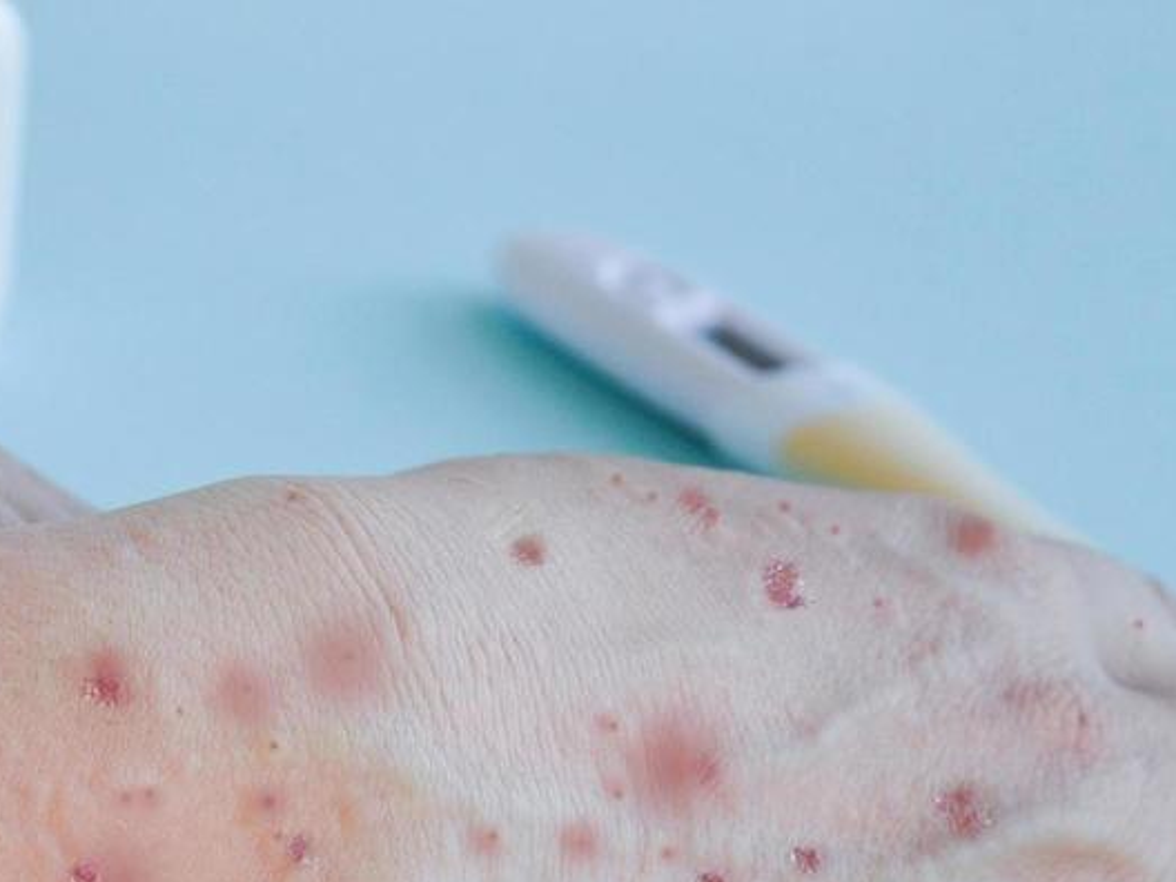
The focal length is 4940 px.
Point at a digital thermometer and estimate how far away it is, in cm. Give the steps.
Position in the image: (740, 375)
Opposite edges: (497, 257), (1065, 535)
Size in the image = √((1065 - 497)² + (535 - 257)²) = 632 px
Actual size ≈ 8.5 cm
Distance = focal length · actual size / size in the image = 4940 · 8.5 / 632 = 66.4 cm
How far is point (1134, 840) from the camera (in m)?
0.502
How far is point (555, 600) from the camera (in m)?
0.478
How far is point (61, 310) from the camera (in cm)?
68.8
